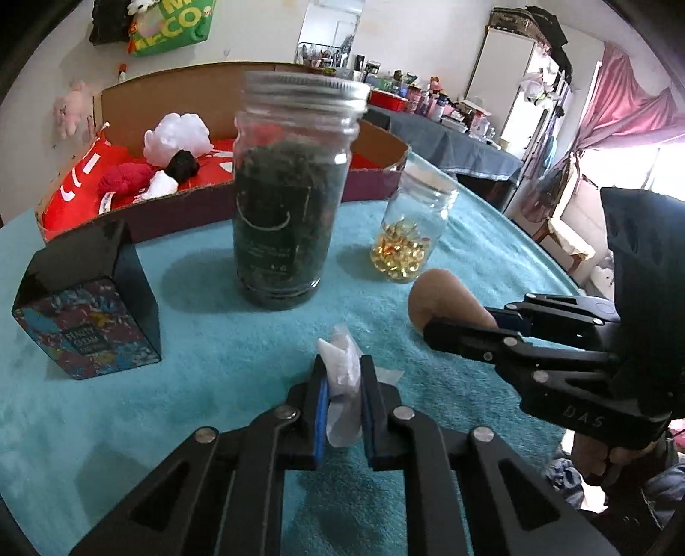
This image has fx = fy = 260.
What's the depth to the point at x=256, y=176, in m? I'd estimate 0.100 m.
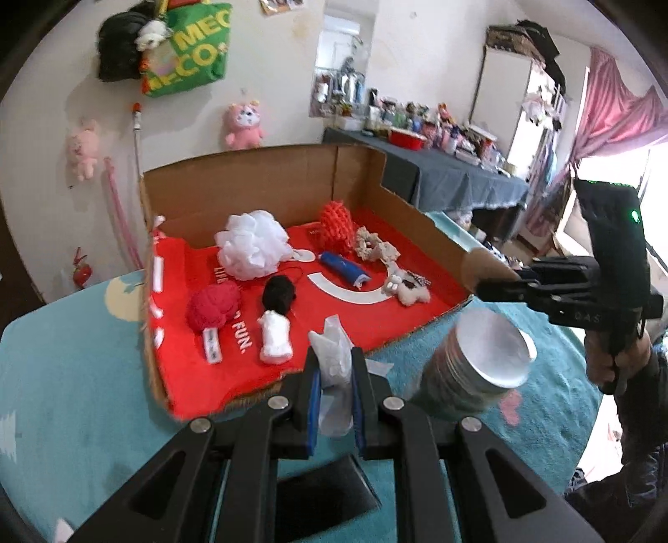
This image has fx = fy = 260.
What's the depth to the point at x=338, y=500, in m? I'd estimate 0.107 m.
